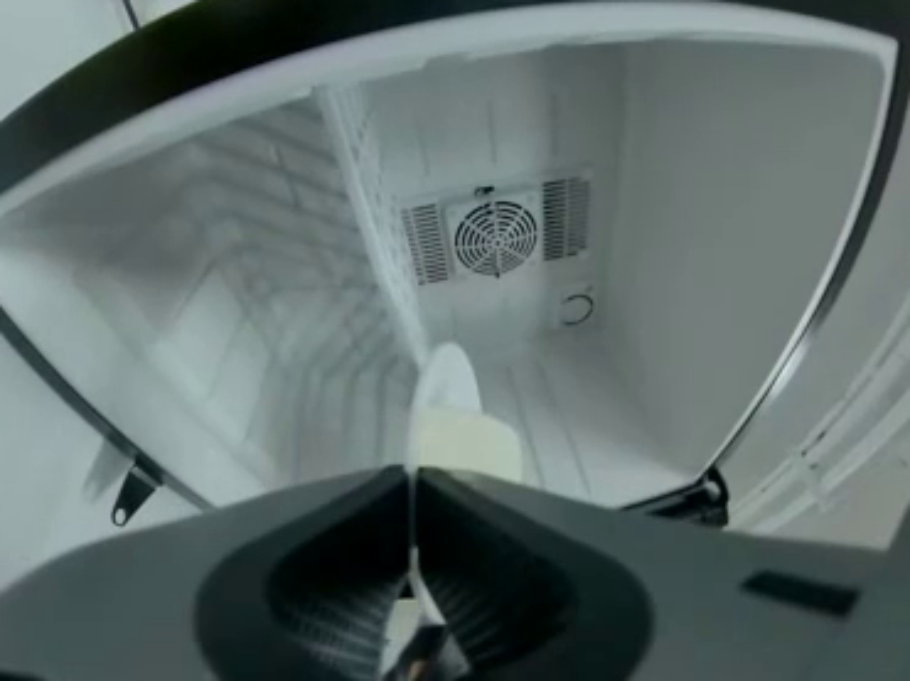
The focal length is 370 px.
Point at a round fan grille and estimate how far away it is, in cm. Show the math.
Pixel: (498, 237)
Endpoints: (456, 239), (537, 239)
Span in the image = 537 - 456 = 81 px
True span ~ 7.9 cm
Depth = focal length * true span / span in the image = 370 * 7.9 / 81 = 36.1 cm
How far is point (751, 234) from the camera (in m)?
0.18
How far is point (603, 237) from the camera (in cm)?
36.0
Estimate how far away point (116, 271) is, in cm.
19.1
